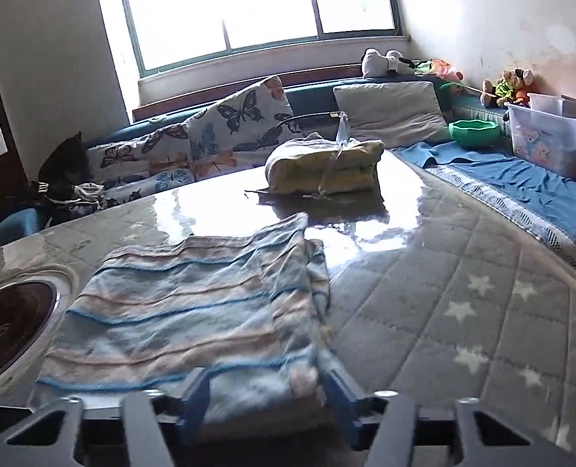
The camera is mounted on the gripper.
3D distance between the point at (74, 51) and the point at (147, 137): 0.77 m.
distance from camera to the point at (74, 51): 1.77 m.
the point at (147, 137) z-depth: 1.87 m.
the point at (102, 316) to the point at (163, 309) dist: 0.06 m.
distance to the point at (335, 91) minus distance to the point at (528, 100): 0.52 m.
